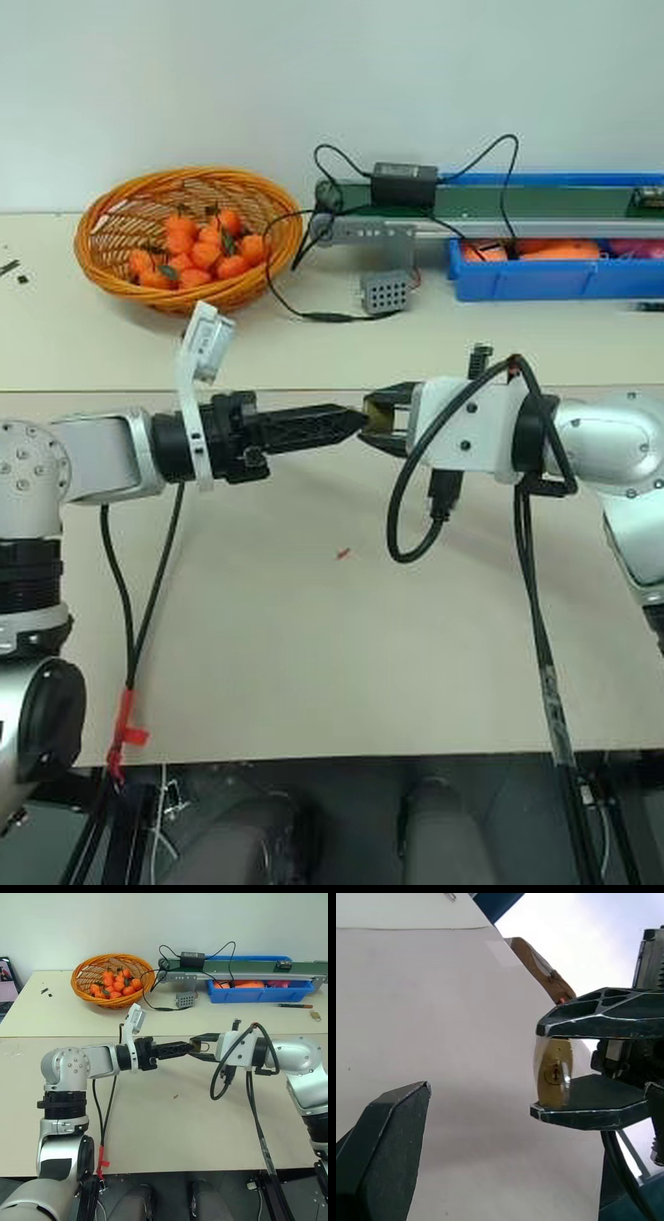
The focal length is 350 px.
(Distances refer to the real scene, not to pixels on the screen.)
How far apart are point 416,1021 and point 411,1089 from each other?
24.3 cm

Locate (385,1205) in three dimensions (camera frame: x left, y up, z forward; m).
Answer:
(0.023, -0.030, 0.067)

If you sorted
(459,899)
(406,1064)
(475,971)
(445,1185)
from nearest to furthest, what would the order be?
(445,1185), (406,1064), (475,971), (459,899)

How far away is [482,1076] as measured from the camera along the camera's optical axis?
0.354 meters

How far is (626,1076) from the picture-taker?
0.163 metres

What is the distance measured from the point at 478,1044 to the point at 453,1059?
0.185 feet

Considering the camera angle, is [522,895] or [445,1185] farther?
[522,895]

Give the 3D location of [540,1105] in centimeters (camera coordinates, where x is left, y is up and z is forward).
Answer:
(-1.4, -1.7, 11.7)

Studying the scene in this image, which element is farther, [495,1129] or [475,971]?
[475,971]

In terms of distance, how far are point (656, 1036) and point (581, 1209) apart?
27.0 cm

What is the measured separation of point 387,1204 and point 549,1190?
0.282 m

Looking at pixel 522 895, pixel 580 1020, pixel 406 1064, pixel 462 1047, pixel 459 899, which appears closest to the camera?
pixel 580 1020

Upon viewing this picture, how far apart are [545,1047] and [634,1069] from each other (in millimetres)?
71

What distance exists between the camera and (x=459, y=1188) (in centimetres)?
24.7

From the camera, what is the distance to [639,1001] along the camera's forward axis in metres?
0.123

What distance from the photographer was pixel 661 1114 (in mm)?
94

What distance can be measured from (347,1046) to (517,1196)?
17.9 centimetres

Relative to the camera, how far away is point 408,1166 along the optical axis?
3.23 inches

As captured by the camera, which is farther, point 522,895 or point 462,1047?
point 522,895

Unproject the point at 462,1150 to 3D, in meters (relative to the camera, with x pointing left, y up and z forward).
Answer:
(0.029, -0.074, 0.272)

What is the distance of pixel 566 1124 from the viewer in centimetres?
12.0

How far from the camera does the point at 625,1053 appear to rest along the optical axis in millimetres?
162

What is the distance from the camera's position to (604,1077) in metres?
0.164
